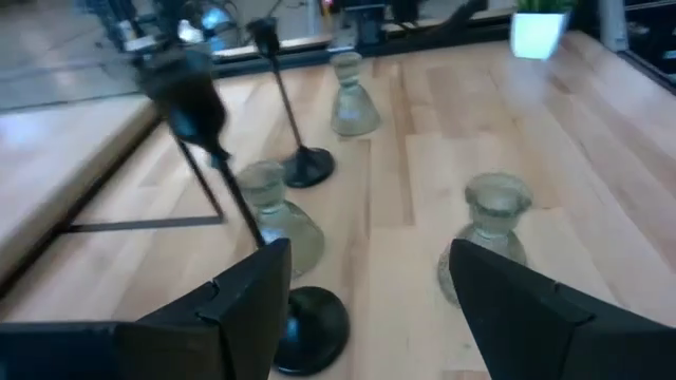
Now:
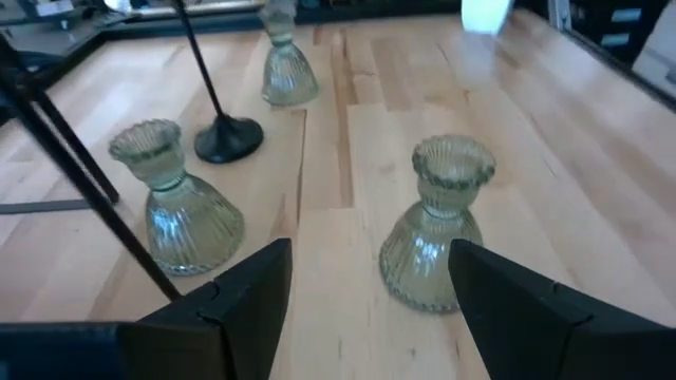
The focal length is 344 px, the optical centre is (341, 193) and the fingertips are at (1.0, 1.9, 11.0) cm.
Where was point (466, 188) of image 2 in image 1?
[507, 216]
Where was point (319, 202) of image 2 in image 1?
[385, 220]
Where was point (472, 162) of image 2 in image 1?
[513, 195]
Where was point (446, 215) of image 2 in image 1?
[492, 237]
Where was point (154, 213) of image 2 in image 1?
[262, 230]
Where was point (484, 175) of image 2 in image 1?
[522, 207]
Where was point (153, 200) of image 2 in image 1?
[260, 220]
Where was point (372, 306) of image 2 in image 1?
[432, 308]
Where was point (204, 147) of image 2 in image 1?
[287, 174]
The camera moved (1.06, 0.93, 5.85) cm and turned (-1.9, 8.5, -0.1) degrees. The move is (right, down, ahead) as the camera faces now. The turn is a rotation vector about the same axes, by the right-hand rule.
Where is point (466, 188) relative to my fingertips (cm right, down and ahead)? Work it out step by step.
In image 1: (507, 216)
Lens distortion: small, but the shift is too small to rely on once the turn is undone
Estimated depth ≈ 15.8 cm
Right of the camera = (x − centre x) × depth ÷ focal length = (466 − 341) × 15.8 ÷ 344 = 5.7 cm
Down from the camera = (y − centre y) × depth ÷ focal length = (188 − 193) × 15.8 ÷ 344 = -0.2 cm
Offset = (right, down, depth) − fingertips = (5.7, -0.2, 15.8) − (1.0, 1.9, 11.0) = (4.7, -2.1, 4.8) cm
Between the fingers? no
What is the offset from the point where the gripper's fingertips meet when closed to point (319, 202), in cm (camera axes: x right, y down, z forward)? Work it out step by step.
In image 1: (385, 220)
Lens distortion: small
Without the rotation = (385, 220) rotated by (1.9, -8.5, 0.1) degrees = (334, 208)
Shift in x = 334 − 319 = 15 px
Pixels from centre = 334 − 341 = -7 px
Depth = (focal length × move right − pixels from centre × move ahead) ÷ shift = (344 × 1.06 − (-7) × 5.85) ÷ 15 = (364.64 − (-40.95)) ÷ 15 = 405.59 ÷ 15 = 27.0 cm
Right of the camera = (x − centre x) × depth ÷ focal length = (319 − 341) × 27.0 ÷ 344 = -1.7 cm
Down from the camera = (y − centre y) × depth ÷ focal length = (202 − 193) × 27.0 ÷ 344 = 0.7 cm
Offset = (right, down, depth) − fingertips = (-1.7, 0.7, 27.0) − (1.0, 1.9, 11.0) = (-2.7, -1.2, 16.0) cm
Between the fingers? no
